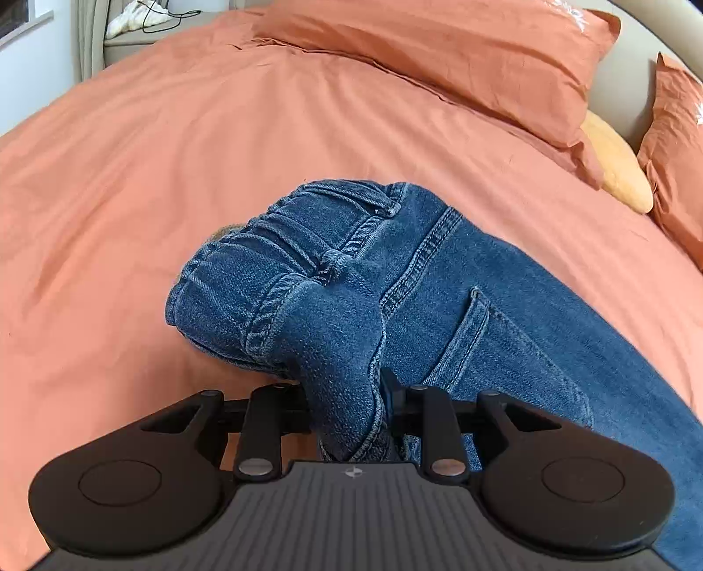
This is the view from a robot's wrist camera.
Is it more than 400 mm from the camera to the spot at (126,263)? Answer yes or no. No.
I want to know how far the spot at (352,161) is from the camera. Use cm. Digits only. 29.1
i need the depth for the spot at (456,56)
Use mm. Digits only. 425
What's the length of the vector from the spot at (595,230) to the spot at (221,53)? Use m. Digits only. 0.624
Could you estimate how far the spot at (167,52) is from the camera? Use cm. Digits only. 37.8
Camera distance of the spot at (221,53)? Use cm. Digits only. 39.2
